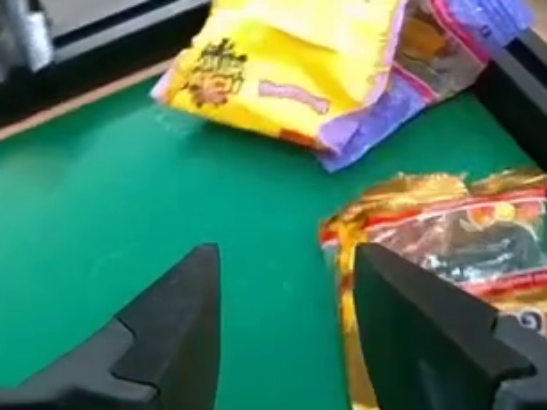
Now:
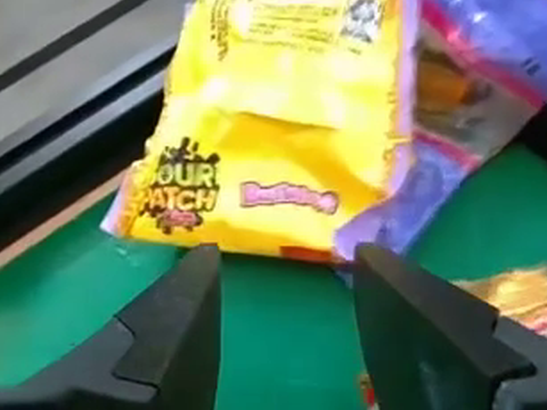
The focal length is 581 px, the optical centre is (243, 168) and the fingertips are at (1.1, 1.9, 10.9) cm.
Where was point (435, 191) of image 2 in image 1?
[401, 113]
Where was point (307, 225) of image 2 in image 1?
[302, 117]
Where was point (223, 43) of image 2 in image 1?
out of view
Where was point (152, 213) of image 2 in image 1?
[190, 89]
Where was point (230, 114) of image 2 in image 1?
[262, 28]
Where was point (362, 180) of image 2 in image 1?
[349, 94]
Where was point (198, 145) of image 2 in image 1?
[234, 45]
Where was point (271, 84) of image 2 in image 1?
[298, 11]
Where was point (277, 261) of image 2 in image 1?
[274, 140]
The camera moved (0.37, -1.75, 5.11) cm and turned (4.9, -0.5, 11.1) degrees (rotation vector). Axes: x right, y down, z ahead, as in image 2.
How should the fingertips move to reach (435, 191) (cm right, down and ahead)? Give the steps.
Match in image 1: (401, 113)
Lens distortion: small
Corrected for the turn = (401, 113) rotated by (-4.9, 0.5, -11.1) degrees = (397, 133)
Parallax in y = 133 − 191 = -58 px
Pixels from centre = 133 − 168 = -35 px
Depth = (focal length × move down − pixels from centre × move ahead) ÷ parallax = (581 × (-1.75) − (-35) × 5.11) ÷ (-58) = (-1016.75 − (-178.85)) ÷ (-58) = -837.9 ÷ (-58) = 14.4 cm
Right of the camera = (x − centre x) × depth ÷ focal length = (435 − 243) × 14.4 ÷ 581 = 4.8 cm
Down from the camera = (y − centre y) × depth ÷ focal length = (191 − 168) × 14.4 ÷ 581 = 0.6 cm
From the fingertips = (right, down, depth) − fingertips = (4.8, 0.6, 14.4) − (1.1, 1.9, 10.9) = (3.7, -1.3, 3.5) cm
Between the fingers? no
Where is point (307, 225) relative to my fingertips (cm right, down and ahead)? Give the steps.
Match in image 1: (302, 117)
Lens distortion: small
Corrected for the turn = (302, 117) rotated by (-4.9, 0.5, -11.1) degrees = (301, 156)
Parallax in y = 156 − 225 = -69 px
Pixels from centre = 156 − 168 = -12 px
Depth = (focal length × move down − pixels from centre × move ahead) ÷ parallax = (581 × (-1.75) − (-12) × 5.11) ÷ (-69) = (-1016.75 − (-61.32)) ÷ (-69) = -955.43 ÷ (-69) = 13.8 cm
Right of the camera = (x − centre x) × depth ÷ focal length = (307 − 243) × 13.8 ÷ 581 = 1.5 cm
Down from the camera = (y − centre y) × depth ÷ focal length = (225 − 168) × 13.8 ÷ 581 = 1.4 cm
From the fingertips = (right, down, depth) − fingertips = (1.5, 1.4, 13.8) − (1.1, 1.9, 10.9) = (0.4, -0.5, 2.9) cm
Between the fingers? no
